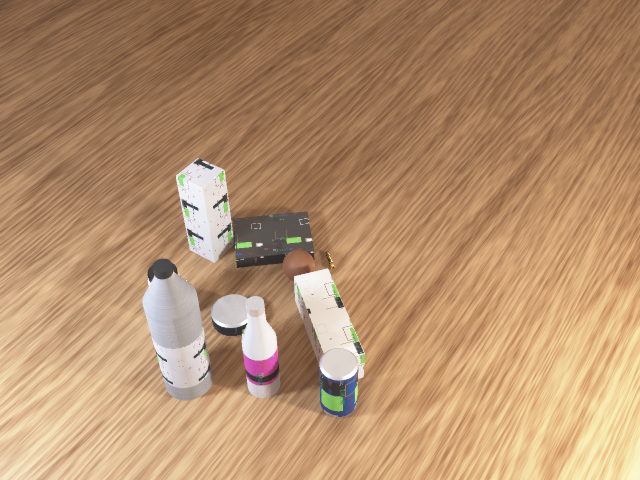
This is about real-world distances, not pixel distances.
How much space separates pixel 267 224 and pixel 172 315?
19.17 inches

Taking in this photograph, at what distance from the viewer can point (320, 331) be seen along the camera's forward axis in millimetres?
1365

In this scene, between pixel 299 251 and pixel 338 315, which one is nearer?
pixel 338 315

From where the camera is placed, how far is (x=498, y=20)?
230.1cm

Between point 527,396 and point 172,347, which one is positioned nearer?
point 172,347

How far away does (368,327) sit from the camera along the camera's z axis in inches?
57.64

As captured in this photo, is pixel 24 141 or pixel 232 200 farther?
pixel 24 141

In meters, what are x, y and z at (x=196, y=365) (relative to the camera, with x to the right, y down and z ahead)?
(-0.214, 0.217, 1.294)

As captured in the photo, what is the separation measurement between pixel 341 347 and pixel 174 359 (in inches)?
11.60

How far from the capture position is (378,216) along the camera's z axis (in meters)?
1.687

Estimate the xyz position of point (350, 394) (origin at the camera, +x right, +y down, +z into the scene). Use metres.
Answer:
(0.052, 0.264, 1.279)

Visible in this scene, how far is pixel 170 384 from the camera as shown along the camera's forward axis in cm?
132.6

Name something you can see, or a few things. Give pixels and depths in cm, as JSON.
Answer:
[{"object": "can", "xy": [338, 382], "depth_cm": 124.2}, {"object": "ball", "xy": [298, 263], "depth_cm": 150.4}]

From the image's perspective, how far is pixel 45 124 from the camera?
194.8 cm

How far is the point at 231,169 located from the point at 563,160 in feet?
2.650

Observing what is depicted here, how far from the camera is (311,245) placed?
5.201ft

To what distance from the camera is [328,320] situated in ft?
4.536

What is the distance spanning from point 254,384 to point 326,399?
5.26 inches
